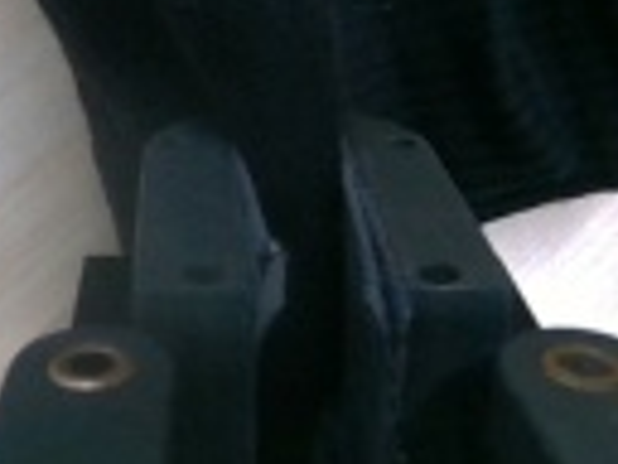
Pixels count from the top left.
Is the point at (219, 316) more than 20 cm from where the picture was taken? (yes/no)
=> no
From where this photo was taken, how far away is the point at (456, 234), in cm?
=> 9
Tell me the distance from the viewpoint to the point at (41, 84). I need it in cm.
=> 16
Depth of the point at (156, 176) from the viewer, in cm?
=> 9
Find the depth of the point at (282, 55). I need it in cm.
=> 10
